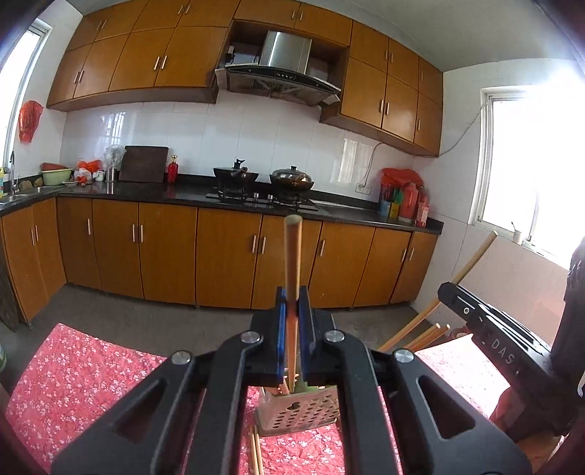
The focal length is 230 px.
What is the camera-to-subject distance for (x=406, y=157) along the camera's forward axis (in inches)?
80.48

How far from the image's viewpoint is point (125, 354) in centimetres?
30.0

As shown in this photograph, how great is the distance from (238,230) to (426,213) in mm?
1539

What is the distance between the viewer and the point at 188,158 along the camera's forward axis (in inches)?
62.41

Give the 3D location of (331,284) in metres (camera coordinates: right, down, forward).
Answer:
(0.290, 0.331, 1.587)

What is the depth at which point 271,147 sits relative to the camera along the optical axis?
1723mm

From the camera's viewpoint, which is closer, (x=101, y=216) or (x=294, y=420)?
(x=294, y=420)

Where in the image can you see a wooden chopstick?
(292, 255)

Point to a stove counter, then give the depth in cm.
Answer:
[255, 197], 143.7 cm

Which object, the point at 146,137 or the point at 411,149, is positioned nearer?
the point at 146,137

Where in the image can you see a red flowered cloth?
[73,395]

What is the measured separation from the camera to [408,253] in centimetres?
167.0

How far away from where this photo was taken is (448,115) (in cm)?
152.1

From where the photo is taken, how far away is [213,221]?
1245 millimetres

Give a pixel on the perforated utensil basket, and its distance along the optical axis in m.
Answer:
(299,413), 0.229 m

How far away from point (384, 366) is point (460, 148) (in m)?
2.193

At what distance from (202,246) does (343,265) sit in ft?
3.133

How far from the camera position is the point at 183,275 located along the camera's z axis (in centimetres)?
130.0

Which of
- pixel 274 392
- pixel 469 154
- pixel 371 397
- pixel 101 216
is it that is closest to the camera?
pixel 371 397

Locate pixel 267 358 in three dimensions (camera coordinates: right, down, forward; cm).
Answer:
(-0.8, 4.1, 6.9)

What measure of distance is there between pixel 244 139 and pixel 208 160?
327mm
